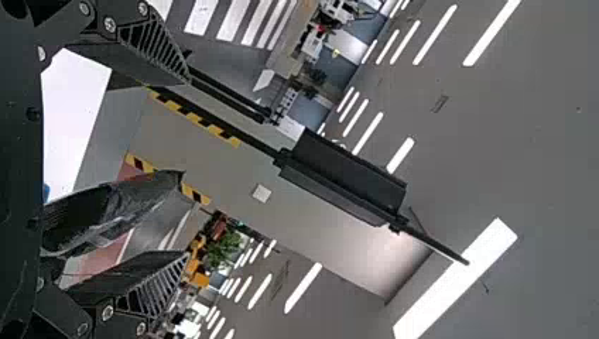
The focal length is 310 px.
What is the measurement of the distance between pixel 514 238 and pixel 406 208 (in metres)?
1.34

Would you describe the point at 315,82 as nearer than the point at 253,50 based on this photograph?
No

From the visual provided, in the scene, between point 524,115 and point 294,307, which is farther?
point 294,307

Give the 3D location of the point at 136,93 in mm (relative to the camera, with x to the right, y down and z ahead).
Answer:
(-1186, -537, 2202)

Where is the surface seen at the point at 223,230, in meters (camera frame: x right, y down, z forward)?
(-2.438, 2.019, 9.777)

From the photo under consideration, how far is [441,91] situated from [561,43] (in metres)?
1.71

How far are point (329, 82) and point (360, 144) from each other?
5704 millimetres

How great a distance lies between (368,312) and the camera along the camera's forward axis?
3.03 meters

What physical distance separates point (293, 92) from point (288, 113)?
0.84 metres

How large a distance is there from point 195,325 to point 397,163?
9.66 metres

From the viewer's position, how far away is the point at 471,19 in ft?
15.02

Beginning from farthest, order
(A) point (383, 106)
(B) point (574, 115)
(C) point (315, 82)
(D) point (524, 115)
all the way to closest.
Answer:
(C) point (315, 82) > (A) point (383, 106) > (D) point (524, 115) > (B) point (574, 115)

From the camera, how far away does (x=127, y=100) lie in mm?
2152

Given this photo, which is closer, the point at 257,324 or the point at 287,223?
the point at 287,223

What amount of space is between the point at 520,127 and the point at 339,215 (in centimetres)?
160.4

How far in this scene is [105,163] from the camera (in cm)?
228.4

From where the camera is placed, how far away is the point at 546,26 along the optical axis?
9.148ft

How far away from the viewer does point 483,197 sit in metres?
2.40

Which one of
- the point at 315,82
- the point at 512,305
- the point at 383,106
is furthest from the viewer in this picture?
the point at 315,82

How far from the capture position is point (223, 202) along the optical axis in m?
2.60

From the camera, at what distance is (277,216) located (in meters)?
2.60

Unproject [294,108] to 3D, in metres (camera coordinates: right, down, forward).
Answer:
(-0.219, -2.320, 11.858)

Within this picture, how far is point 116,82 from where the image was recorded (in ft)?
6.38
